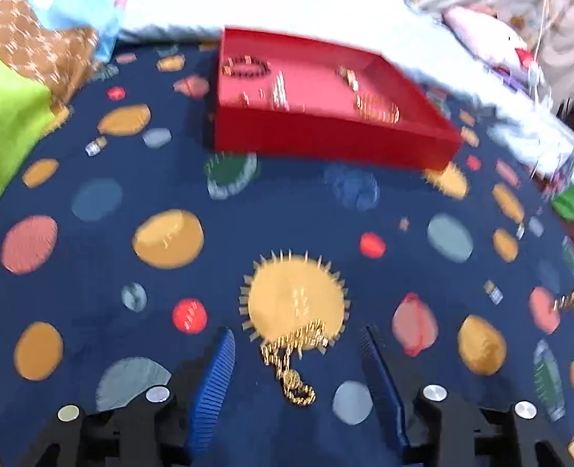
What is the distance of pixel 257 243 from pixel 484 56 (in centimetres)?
113.8

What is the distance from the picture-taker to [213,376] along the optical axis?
91 millimetres

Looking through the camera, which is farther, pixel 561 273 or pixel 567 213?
pixel 567 213

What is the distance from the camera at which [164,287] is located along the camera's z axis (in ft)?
0.582

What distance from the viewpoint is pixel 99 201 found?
205 mm

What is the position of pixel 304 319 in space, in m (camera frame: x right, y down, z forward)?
(0.010, 0.051, 0.186)

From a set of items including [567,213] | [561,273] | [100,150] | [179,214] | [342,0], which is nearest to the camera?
[179,214]

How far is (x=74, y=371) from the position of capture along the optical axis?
0.433 feet

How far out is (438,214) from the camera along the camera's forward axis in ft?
0.910

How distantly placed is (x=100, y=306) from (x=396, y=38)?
75.9 centimetres

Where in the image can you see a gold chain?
[292,380]

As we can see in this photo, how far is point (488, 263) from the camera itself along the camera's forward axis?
25.3 centimetres

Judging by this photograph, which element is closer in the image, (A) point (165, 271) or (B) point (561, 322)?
(A) point (165, 271)

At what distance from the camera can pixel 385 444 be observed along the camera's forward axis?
0.144m

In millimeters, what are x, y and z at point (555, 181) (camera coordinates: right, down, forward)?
(864, -183, 748)

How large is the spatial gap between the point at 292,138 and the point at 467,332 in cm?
20.7

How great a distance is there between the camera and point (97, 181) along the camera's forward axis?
216 millimetres

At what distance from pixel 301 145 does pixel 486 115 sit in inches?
21.18
